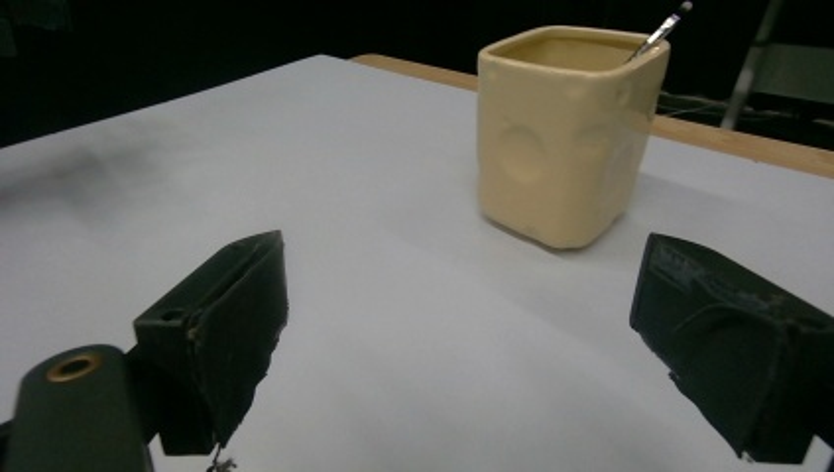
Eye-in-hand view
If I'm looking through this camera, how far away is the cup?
8.4 inches
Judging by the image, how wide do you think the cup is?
3.7 inches
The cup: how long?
5.3 inches
